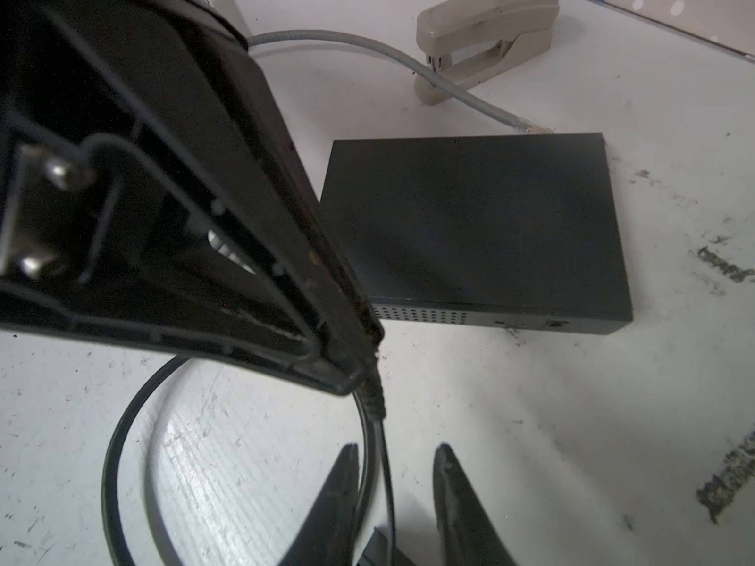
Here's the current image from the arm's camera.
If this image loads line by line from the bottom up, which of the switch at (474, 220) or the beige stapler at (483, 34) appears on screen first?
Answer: the switch
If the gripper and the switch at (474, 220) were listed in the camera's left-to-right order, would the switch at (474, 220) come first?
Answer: no
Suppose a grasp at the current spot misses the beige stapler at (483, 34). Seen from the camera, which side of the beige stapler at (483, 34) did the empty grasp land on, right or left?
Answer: left
